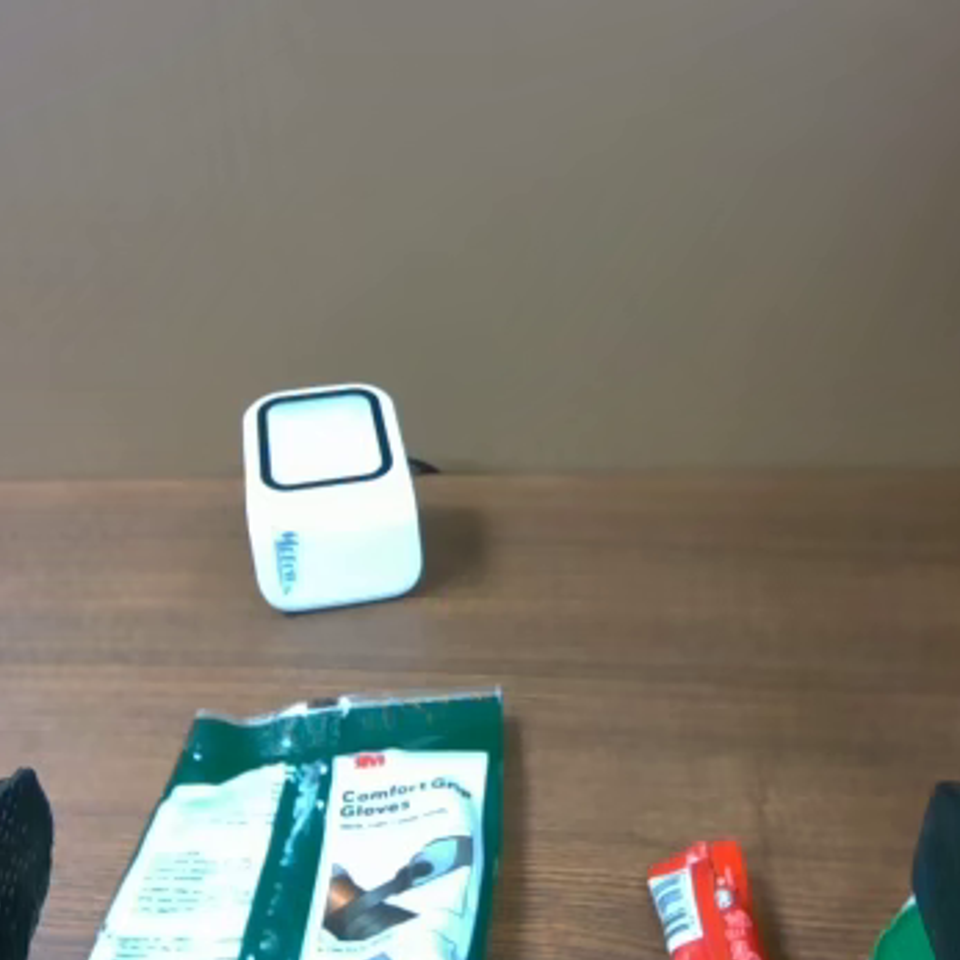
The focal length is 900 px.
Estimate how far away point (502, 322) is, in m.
0.59
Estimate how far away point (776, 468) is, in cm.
61.4
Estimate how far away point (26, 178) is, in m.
0.58
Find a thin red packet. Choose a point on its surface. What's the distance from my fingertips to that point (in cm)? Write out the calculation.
Where the fingertips would meet: at (481, 825), depth ≈ 9.5 cm
Thin red packet: at (698, 883), depth ≈ 28.7 cm
Ahead = object depth - fingertip depth = 28.7 - 9.5 = 19.2 cm
Right of the fingertips ≈ 6.9 cm
Down from the fingertips ≈ 9.0 cm
Distance = √(ahead² + right² + down²) = √(19.2² + 6.9² + 9.0²) = 22.3 cm
